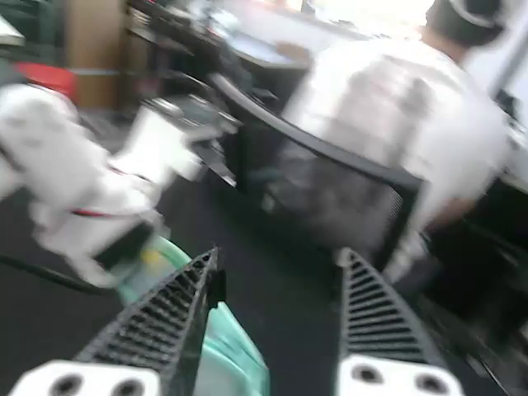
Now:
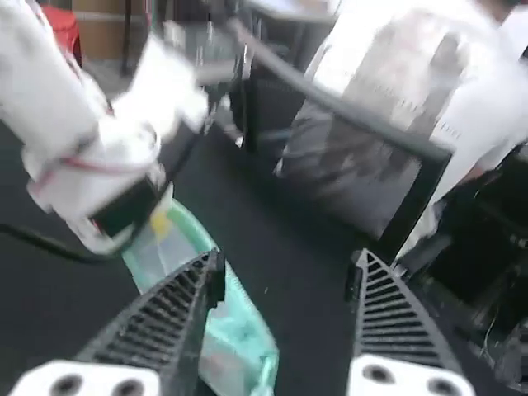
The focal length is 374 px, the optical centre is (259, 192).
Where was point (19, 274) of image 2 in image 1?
[24, 319]
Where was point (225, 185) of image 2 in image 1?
[219, 223]
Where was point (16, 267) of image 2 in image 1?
[22, 313]
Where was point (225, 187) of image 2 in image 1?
[219, 225]
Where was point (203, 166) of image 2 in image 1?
[197, 206]
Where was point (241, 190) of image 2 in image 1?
[234, 228]
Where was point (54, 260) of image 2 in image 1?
[57, 304]
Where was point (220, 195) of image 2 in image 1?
[214, 233]
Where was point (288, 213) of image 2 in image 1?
[280, 246]
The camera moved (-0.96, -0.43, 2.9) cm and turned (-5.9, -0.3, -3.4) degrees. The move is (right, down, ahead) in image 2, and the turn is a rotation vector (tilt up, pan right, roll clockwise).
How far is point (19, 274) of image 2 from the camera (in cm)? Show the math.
Same point in image 1: (24, 319)
Lens distortion: small
Corrected for the turn = (24, 319) rotated by (5.9, 0.3, 3.4) degrees = (27, 264)
Parallax in y = 264 - 274 = -10 px
Pixels from centre = 264 - 192 = 72 px
Depth = (focal length × move down - pixels from centre × move ahead) / parallax = (374 × (-0.43) - 72 × 2.9) / (-10) = (-160.82 - 208.8) / (-10) = -369.62 / (-10) = 37.0 cm
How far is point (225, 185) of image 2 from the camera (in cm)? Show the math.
Same point in image 1: (219, 223)
Lens distortion: small
Corrected for the turn = (219, 223) rotated by (5.9, 0.3, 3.4) degrees = (220, 182)
Parallax in x = 220 - 225 = -5 px, too small to triangulate
Depth by eye ≈ 55.6 cm
